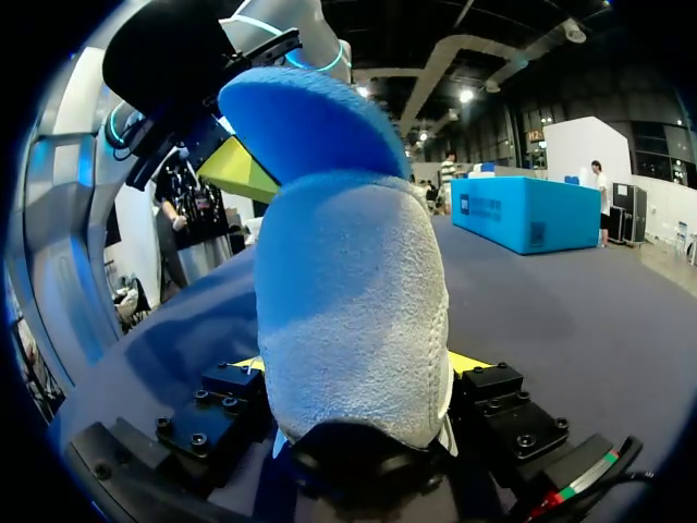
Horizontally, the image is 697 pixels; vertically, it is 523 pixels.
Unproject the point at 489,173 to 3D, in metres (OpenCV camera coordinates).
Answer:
(2.104, -1.575, 3.184)

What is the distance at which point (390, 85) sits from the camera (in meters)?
4.577

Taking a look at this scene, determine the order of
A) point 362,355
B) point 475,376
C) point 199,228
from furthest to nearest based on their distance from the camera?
point 199,228 > point 475,376 > point 362,355

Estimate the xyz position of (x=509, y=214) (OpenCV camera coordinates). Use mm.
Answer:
(279, -103, 367)

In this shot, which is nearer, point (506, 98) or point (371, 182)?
point (371, 182)

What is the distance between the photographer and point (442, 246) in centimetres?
44.2

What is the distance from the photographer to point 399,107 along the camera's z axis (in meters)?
5.379

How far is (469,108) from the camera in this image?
5188 mm

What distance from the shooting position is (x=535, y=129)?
3.940 metres

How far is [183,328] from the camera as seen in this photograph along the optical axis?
0.704ft

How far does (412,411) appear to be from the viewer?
51 millimetres

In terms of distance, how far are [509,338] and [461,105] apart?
7518mm

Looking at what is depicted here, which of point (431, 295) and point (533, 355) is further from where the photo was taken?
point (533, 355)

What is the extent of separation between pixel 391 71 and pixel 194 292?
6035 millimetres

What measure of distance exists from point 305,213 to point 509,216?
43.3 cm

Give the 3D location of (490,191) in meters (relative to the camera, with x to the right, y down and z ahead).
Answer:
(0.273, -0.165, 0.419)

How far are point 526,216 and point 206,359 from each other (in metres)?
0.493

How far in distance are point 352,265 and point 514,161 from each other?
7.039 m

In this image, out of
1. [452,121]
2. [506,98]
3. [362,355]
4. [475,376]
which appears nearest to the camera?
[362,355]

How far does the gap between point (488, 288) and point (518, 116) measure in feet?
23.872

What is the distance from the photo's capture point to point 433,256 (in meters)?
0.065

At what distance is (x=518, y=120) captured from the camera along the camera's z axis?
14.291 ft

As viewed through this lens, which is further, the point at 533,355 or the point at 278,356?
the point at 533,355
